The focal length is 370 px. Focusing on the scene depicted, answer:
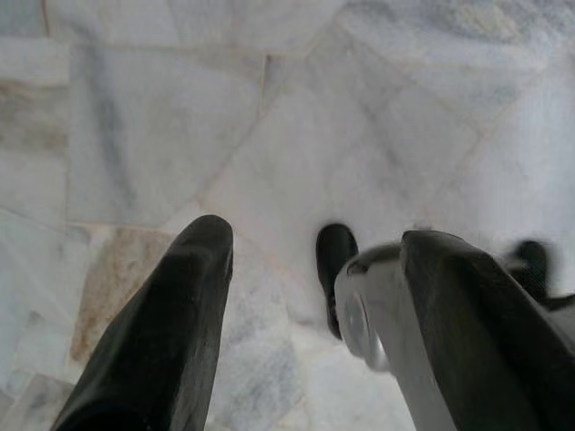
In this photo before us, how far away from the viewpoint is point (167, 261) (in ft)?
0.238

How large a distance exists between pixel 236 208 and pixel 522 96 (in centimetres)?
51.6

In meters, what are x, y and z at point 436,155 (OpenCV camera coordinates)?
(0.251, -0.101, 0.620)

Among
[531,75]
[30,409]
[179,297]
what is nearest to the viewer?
[179,297]

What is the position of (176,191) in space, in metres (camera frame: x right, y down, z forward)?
(-0.195, -0.042, 0.652)

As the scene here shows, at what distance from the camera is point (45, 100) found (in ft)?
2.156

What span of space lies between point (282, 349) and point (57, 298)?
421mm

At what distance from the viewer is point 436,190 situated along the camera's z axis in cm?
62.3

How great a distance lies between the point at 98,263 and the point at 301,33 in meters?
0.539

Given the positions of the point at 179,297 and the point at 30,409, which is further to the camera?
the point at 30,409

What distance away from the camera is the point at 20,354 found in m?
0.692

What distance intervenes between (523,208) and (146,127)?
662mm

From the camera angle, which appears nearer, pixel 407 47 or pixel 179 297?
pixel 179 297

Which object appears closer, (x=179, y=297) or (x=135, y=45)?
(x=179, y=297)

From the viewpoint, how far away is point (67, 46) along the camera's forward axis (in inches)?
25.56

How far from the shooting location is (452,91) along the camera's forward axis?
613 millimetres

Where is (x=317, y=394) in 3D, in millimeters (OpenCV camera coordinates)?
(53, 318, 656)

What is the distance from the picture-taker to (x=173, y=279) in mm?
67

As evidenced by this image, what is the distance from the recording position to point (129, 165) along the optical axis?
0.654 meters

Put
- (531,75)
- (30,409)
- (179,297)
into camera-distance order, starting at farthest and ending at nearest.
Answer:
1. (30,409)
2. (531,75)
3. (179,297)

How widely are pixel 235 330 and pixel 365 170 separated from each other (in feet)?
1.179

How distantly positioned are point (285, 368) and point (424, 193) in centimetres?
38.9

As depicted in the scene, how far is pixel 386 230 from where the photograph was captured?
63.2 centimetres
